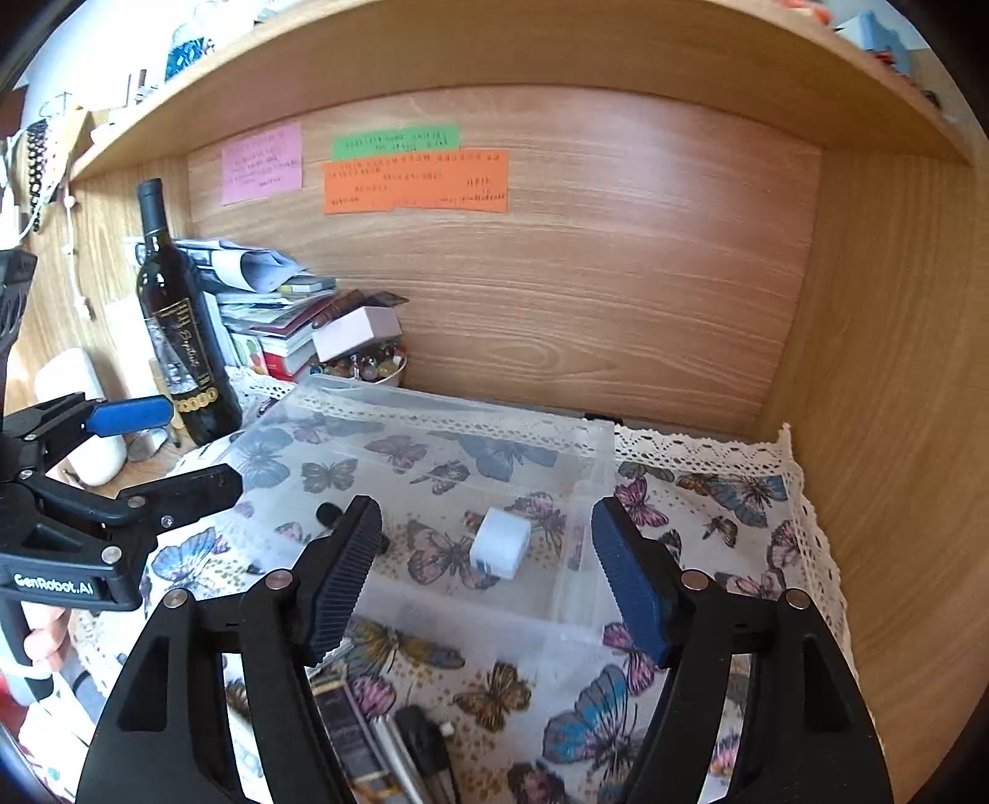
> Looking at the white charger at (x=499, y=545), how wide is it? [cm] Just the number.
3.2
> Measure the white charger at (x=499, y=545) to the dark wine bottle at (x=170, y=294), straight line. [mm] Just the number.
357
